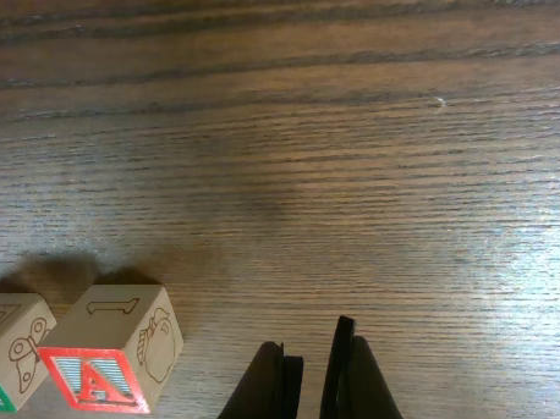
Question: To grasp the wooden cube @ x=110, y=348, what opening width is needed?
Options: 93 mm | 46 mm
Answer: 46 mm

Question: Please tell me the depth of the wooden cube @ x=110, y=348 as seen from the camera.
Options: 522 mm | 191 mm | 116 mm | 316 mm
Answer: 116 mm

